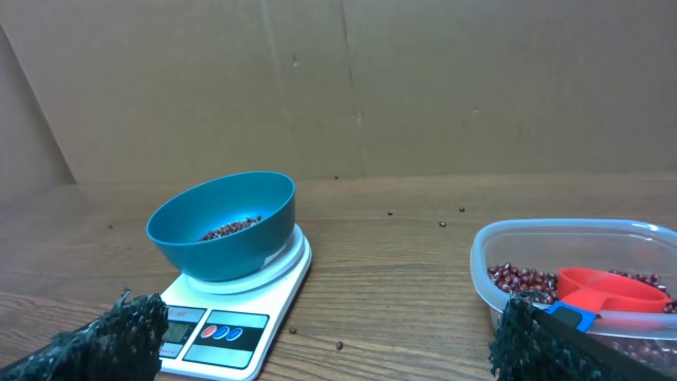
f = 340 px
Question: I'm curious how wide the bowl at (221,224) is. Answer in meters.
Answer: 0.139

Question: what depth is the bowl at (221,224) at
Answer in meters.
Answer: 0.464

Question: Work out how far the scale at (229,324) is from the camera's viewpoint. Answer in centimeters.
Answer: 33.3

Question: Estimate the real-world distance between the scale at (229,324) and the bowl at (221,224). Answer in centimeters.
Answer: 16.3

